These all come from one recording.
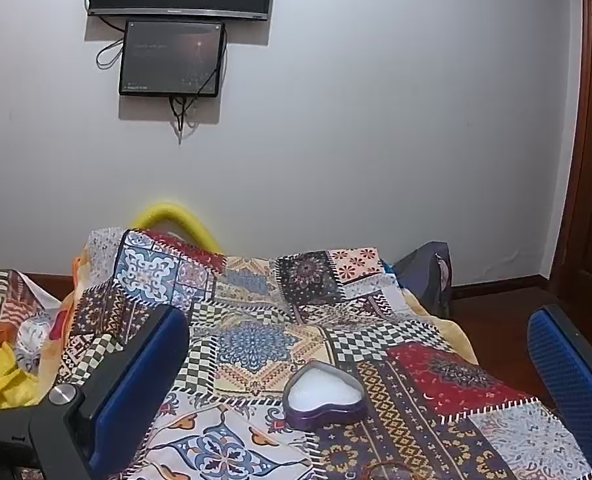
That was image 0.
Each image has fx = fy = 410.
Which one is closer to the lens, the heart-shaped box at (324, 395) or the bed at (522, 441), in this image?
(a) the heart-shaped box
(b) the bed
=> (b)
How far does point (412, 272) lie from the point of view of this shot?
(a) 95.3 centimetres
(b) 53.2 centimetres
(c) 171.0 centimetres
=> (c)
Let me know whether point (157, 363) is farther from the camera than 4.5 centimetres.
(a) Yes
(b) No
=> (a)
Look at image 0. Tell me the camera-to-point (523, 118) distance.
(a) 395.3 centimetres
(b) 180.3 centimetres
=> (b)
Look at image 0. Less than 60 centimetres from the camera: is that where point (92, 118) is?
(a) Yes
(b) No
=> (b)
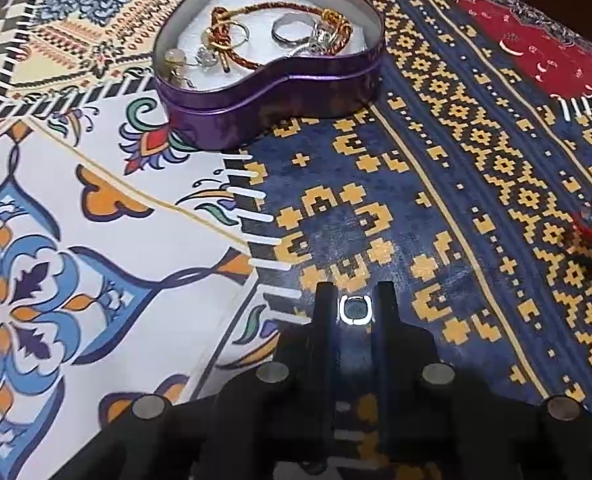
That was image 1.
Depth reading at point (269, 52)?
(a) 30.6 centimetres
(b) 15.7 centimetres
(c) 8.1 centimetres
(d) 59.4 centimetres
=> (b)
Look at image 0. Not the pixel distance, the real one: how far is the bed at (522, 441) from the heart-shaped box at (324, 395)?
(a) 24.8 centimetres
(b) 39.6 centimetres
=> (a)
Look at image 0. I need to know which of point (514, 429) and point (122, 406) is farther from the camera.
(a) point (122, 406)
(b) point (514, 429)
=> (b)
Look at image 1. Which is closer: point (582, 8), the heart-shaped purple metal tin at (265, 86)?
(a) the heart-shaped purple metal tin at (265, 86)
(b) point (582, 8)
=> (a)
